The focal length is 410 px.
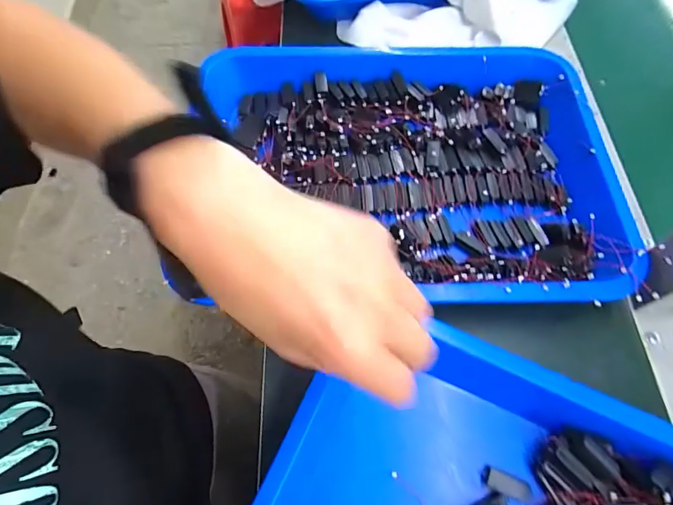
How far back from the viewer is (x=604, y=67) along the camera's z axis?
0.626 meters

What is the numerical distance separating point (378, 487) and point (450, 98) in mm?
350

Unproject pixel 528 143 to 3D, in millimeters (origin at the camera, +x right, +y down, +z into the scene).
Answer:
(178, -102, 377)

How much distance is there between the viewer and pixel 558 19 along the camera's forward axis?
0.477 metres

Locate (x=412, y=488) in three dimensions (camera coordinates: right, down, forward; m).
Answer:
(0.053, 0.165, 0.284)

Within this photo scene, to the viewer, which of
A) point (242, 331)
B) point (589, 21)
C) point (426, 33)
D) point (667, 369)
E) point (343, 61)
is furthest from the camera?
point (242, 331)

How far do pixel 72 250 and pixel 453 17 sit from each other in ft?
3.670

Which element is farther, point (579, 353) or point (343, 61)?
point (343, 61)

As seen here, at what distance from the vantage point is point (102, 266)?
110.0 cm

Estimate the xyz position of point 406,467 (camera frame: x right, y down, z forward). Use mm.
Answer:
(50, 154, 290)

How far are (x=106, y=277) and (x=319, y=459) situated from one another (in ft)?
3.280

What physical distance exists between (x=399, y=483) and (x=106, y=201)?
1188mm

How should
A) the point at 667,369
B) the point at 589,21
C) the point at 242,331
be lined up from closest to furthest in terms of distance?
the point at 667,369, the point at 589,21, the point at 242,331

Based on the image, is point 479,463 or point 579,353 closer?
point 479,463

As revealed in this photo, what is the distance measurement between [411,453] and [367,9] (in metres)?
0.452

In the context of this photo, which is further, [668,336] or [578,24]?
[578,24]

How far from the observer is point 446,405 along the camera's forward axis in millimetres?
302

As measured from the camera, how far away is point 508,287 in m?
0.295

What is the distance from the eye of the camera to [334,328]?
0.167m

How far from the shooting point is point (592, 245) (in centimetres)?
32.1

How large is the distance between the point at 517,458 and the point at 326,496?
136mm

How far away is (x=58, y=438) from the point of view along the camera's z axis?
22.1 centimetres

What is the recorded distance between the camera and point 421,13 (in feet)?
1.543
